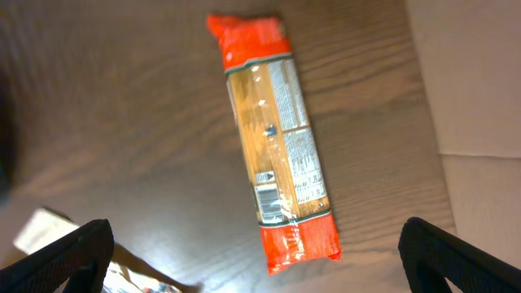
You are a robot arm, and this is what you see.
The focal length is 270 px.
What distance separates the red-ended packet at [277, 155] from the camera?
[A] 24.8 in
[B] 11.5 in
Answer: B
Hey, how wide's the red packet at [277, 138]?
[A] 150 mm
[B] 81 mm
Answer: B
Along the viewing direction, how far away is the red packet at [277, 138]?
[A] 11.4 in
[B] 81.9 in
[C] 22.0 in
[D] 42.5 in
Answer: A
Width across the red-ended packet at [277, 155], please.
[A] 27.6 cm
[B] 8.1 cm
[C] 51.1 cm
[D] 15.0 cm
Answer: B
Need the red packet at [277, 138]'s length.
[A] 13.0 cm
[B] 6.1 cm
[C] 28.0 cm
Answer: C
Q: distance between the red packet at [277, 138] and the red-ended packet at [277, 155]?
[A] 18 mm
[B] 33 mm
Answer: A
